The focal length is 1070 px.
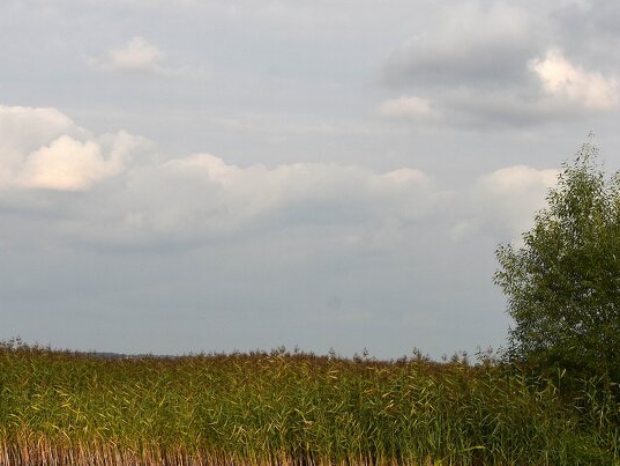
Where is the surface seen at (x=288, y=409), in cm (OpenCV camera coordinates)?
(-53, 430, 2570)

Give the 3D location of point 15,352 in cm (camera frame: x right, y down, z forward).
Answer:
(-972, 393, 3479)

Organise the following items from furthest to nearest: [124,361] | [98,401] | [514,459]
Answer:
[124,361] > [98,401] > [514,459]

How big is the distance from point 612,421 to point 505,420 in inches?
121

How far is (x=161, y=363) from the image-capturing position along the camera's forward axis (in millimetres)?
36858

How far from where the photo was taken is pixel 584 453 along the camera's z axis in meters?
24.2

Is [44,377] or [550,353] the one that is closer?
[550,353]

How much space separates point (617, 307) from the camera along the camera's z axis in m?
26.6

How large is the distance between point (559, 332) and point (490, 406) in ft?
11.6

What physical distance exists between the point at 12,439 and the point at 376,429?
1055 centimetres

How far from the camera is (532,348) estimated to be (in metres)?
27.8

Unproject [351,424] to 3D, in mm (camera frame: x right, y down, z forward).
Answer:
(981, 4529, 24983)

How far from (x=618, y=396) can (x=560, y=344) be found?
1.88 m

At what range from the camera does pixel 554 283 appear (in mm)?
27740

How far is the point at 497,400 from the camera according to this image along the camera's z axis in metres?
25.2

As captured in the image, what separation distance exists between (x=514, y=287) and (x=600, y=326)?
272 cm

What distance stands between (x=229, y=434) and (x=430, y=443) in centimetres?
528

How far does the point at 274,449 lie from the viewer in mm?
25672

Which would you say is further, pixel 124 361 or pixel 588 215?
pixel 124 361

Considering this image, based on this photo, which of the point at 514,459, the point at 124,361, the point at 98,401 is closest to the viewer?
the point at 514,459

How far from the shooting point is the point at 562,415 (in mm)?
25623

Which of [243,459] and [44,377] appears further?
[44,377]

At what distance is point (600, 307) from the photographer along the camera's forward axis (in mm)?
26830
